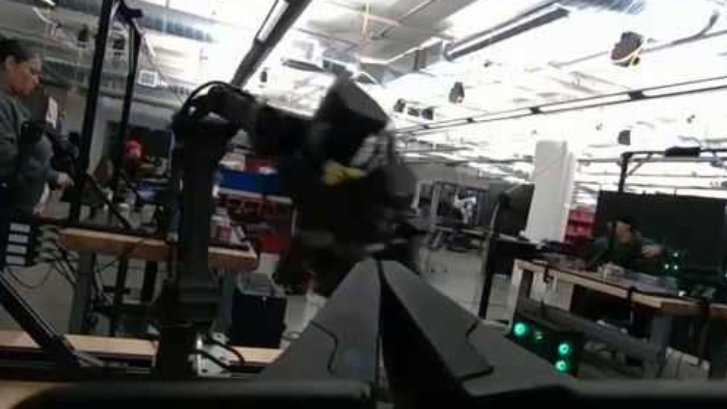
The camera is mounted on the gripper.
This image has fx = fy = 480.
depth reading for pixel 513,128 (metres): 5.67
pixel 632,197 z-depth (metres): 3.81
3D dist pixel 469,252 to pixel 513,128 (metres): 1.60
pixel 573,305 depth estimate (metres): 3.71
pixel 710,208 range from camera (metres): 3.39
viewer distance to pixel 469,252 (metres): 5.22
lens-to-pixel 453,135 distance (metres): 5.76
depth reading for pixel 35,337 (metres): 0.62
